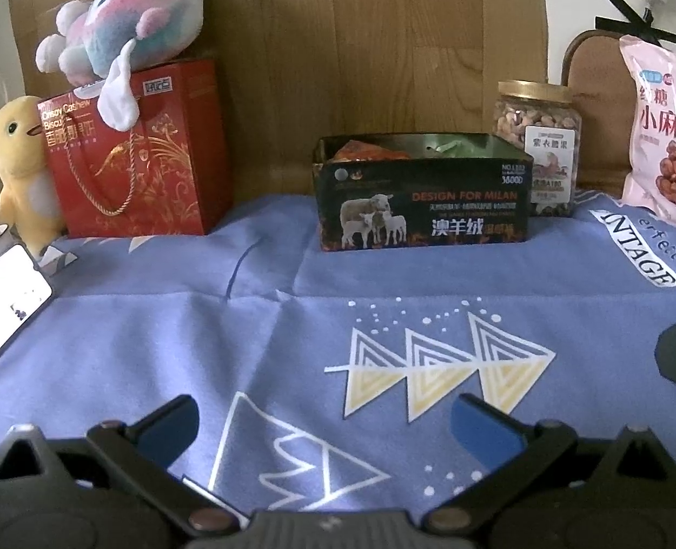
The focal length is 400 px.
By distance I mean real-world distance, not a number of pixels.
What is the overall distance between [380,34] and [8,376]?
51.2 cm

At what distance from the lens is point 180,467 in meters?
0.18

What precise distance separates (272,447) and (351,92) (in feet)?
1.33

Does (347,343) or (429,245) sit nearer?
(347,343)

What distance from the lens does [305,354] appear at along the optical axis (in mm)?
249

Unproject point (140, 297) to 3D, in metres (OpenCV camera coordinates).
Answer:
(-0.170, 0.017, 0.318)

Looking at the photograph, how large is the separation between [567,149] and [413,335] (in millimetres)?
288

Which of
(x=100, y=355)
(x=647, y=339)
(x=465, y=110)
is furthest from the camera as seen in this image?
(x=465, y=110)

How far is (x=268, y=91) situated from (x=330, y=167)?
20.5 cm

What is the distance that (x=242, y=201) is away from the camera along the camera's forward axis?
19.46 inches

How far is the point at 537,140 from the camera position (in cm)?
36.8

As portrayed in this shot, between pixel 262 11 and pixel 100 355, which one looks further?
pixel 262 11

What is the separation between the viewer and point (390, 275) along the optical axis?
0.32 metres

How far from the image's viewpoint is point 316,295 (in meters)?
0.30

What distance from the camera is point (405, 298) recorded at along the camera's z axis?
28.6 cm

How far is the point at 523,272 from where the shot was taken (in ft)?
1.02

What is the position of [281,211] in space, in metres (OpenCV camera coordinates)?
(-0.062, -0.071, 0.443)

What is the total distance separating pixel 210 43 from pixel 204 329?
36.4 cm

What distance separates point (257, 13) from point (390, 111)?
204mm

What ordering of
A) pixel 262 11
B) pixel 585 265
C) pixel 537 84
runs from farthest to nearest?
pixel 262 11
pixel 537 84
pixel 585 265

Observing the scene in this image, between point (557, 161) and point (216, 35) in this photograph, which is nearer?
point (557, 161)

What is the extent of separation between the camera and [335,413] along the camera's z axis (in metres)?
0.21

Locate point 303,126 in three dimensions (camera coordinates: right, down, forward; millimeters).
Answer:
(-42, -184, 478)
